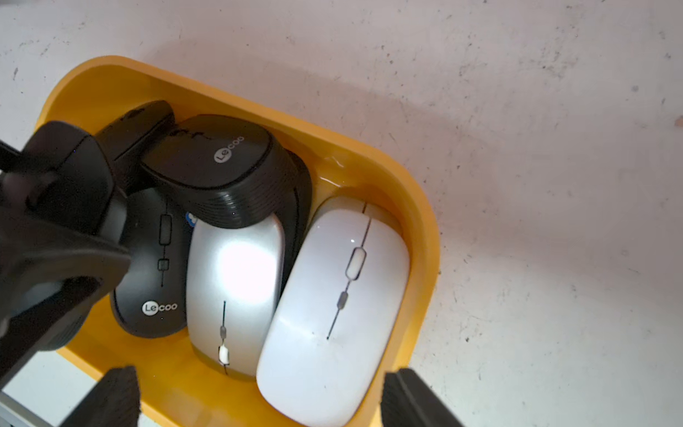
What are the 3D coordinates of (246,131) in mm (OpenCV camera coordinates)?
(-54, -43, 197)

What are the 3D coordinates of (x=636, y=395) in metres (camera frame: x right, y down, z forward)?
(0.154, 0.089, 0.243)

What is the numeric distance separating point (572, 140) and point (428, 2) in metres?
0.119

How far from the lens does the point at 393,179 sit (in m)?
0.196

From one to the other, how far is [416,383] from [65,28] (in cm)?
35.6

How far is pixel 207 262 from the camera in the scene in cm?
20.7

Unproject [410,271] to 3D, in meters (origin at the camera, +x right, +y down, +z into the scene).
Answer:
(0.033, 0.028, 0.208)

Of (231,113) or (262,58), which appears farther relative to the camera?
(262,58)

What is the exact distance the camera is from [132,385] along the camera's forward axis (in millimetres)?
91

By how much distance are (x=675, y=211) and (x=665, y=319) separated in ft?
0.182

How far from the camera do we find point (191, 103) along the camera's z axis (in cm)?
21.6

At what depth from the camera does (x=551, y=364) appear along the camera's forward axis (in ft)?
0.805

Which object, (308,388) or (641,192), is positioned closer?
(308,388)

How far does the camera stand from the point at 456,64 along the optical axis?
0.251 metres

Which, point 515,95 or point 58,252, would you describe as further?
point 515,95

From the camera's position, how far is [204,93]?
0.641ft

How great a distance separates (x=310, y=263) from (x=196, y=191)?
2.75 inches

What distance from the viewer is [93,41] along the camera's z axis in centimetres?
26.6

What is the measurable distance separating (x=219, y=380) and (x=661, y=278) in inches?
10.01

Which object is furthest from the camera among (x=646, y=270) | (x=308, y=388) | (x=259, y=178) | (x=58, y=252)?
(x=646, y=270)

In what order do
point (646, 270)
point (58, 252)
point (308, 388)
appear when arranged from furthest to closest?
point (646, 270) > point (308, 388) > point (58, 252)

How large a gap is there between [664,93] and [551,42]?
0.063m

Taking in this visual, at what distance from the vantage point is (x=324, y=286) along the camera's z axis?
0.653 feet
